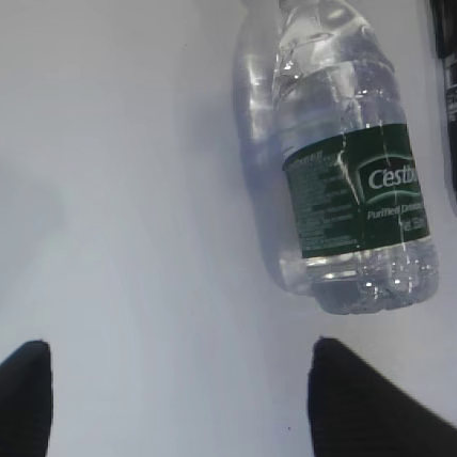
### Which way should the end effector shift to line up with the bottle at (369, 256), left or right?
right

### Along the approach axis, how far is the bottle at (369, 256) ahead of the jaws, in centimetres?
11.8

